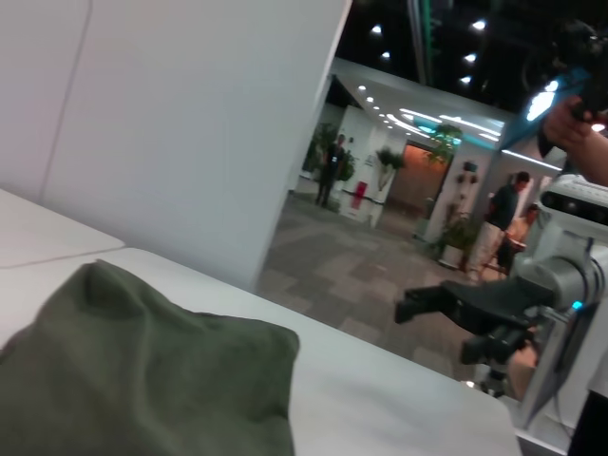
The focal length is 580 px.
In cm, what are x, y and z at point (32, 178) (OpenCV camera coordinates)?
(-44.1, -9.0, 97.2)

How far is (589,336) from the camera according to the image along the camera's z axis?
6.183 ft

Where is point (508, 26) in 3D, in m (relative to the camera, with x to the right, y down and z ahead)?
(1.937, -1.896, 5.376)

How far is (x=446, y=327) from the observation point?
13.806 ft

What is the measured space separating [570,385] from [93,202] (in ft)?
5.448

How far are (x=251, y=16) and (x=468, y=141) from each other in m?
6.026

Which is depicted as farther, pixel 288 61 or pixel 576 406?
pixel 576 406

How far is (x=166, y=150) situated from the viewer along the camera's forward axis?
0.917m

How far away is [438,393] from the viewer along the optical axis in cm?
71.5

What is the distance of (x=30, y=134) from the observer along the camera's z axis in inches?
37.91

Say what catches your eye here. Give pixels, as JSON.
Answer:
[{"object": "green shirt", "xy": [142, 370]}]

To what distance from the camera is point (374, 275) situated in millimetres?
5113

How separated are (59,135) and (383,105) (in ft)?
19.566

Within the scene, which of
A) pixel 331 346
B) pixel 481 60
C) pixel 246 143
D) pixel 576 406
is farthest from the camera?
pixel 481 60

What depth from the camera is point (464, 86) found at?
6457mm

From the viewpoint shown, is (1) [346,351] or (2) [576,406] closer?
(1) [346,351]

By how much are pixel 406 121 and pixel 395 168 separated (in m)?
0.548

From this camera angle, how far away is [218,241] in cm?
91.7
